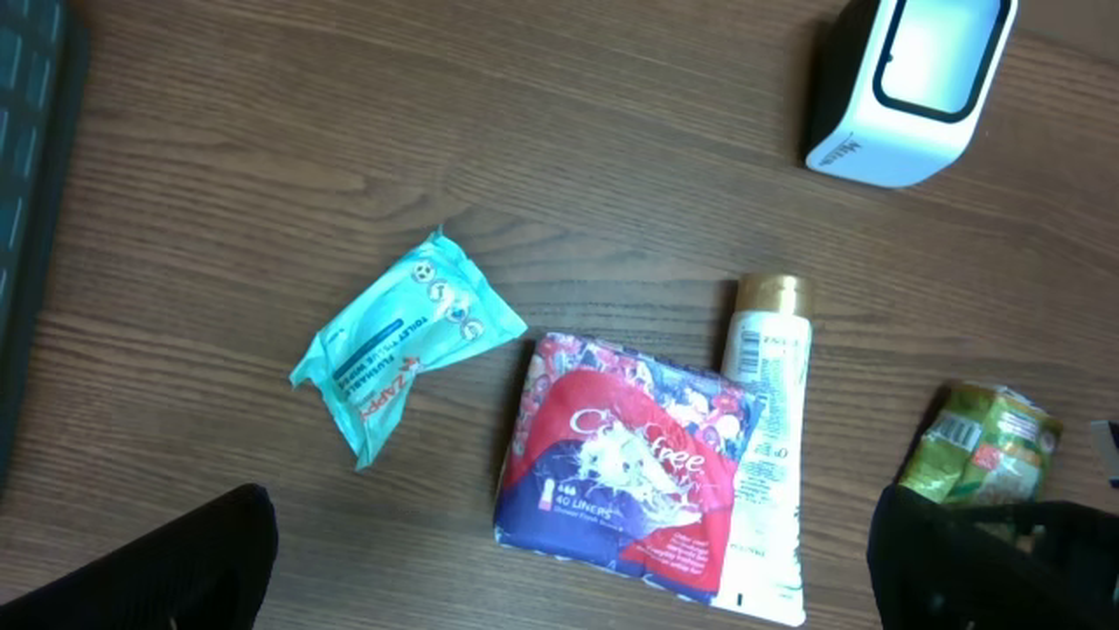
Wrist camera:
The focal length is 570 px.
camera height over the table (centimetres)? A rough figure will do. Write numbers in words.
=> Thirty-six centimetres.
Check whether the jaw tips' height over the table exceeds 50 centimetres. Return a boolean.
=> False.
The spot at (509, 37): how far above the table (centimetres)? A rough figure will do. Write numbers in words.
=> Zero centimetres.
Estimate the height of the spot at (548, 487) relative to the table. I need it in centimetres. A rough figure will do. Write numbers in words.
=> Six centimetres.
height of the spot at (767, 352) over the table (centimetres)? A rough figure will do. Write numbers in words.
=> Five centimetres.
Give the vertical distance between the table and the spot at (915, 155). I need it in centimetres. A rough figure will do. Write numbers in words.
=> Five centimetres.
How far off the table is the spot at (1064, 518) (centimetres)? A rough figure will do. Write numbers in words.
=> Nine centimetres.
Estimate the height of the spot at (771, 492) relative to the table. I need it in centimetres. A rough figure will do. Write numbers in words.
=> Five centimetres.
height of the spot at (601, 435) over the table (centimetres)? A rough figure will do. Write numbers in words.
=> Seven centimetres.
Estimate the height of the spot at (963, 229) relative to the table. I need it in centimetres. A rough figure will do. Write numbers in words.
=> Zero centimetres.
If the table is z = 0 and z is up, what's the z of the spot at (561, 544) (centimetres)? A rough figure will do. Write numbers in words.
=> Six centimetres.
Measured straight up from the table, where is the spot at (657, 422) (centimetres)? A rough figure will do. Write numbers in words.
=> Seven centimetres.
